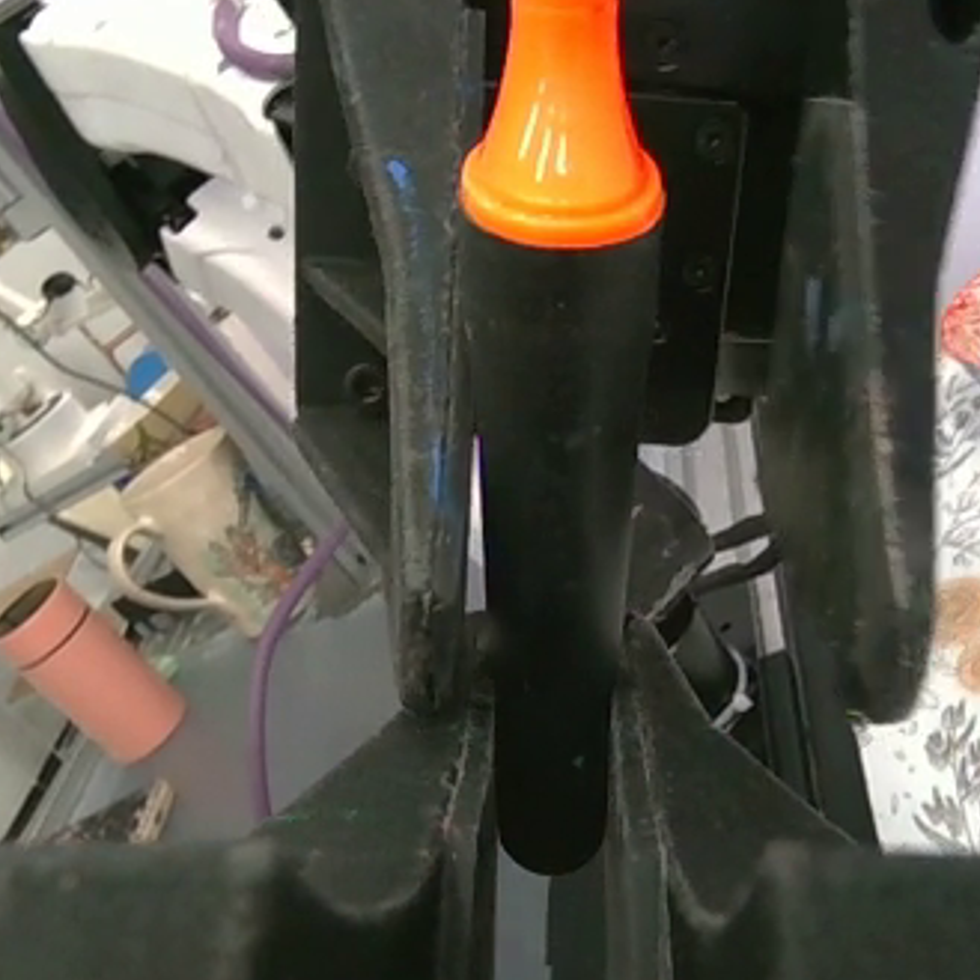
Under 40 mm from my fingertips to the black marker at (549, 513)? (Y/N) N
